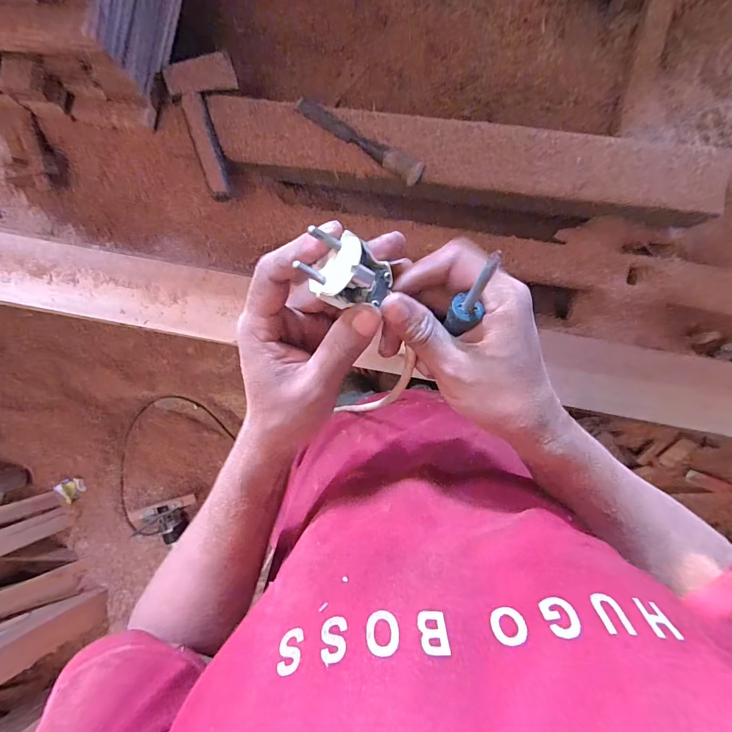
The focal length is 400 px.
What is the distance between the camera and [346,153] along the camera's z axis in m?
0.68

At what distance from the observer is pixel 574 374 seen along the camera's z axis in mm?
660

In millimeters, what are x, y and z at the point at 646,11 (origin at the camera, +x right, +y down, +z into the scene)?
(554, -704, 796)

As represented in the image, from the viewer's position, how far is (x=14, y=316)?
1.41 metres

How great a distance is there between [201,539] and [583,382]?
1.988ft

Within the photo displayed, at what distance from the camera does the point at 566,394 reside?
2.174 ft

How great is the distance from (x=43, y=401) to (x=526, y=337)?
1793 mm

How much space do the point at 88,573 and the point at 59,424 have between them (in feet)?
1.90

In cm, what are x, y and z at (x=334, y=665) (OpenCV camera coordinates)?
(-1.3, 12.2, 16.6)

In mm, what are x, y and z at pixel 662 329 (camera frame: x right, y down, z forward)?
(545, -69, 759)

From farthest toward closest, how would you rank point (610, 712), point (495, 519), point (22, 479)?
point (22, 479) > point (495, 519) > point (610, 712)

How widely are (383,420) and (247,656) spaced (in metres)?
0.25

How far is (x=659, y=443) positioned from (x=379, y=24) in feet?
4.72

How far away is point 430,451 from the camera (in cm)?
32.4

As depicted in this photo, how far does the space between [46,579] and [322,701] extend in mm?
1812

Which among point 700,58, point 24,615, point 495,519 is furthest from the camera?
point 24,615

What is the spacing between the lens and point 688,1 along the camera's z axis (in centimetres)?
78.2

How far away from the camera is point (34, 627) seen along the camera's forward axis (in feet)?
4.48

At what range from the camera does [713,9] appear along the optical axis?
0.78 m

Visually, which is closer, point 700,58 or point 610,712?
point 610,712

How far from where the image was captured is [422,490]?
278 millimetres

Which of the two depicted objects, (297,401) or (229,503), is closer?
(297,401)

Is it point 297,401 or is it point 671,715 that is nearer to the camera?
point 671,715
